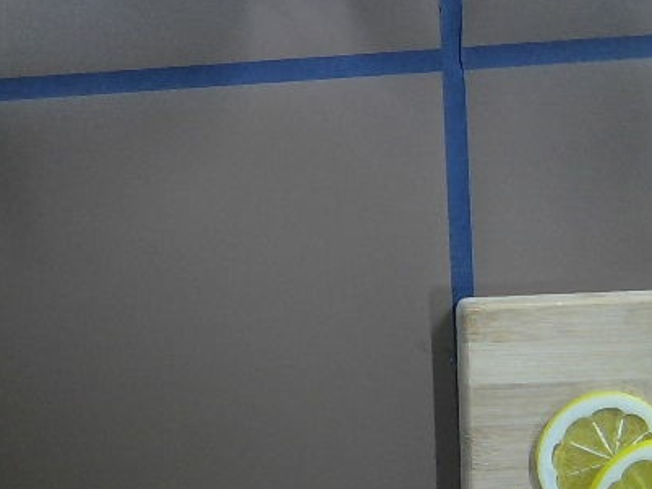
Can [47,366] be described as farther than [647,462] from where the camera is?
Yes

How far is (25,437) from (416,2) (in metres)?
0.275

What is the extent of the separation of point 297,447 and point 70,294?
0.130 metres

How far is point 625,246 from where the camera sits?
0.348 metres

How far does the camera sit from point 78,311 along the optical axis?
1.167 ft

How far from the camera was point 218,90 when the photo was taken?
0.350 metres

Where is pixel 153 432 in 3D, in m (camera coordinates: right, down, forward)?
(-0.082, 0.090, 0.357)

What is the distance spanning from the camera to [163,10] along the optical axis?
0.349 metres

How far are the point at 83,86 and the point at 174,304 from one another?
110mm

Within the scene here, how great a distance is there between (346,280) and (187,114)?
10.7cm

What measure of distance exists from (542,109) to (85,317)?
0.234 meters

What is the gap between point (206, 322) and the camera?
0.355 meters

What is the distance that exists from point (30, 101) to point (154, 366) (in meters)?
0.138

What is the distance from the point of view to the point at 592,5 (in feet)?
1.128

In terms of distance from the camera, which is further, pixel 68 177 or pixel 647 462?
pixel 68 177

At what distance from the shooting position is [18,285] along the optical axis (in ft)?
1.167

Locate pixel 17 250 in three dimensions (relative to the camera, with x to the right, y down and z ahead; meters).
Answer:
(-0.147, 0.003, 0.355)

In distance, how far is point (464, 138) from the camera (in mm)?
348

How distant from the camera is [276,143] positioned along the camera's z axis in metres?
0.351

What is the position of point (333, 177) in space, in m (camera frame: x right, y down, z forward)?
(0.003, -0.031, 0.351)
